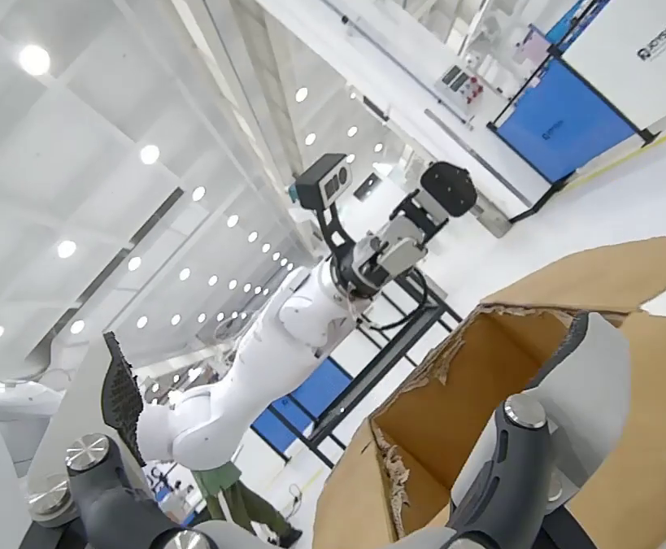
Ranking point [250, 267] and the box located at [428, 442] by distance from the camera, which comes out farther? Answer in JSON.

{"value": "point [250, 267]"}

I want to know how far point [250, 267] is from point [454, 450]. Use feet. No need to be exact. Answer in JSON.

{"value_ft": 21}

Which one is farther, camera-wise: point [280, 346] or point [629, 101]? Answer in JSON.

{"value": "point [629, 101]"}

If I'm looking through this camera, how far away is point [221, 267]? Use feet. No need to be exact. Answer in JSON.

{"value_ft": 22}

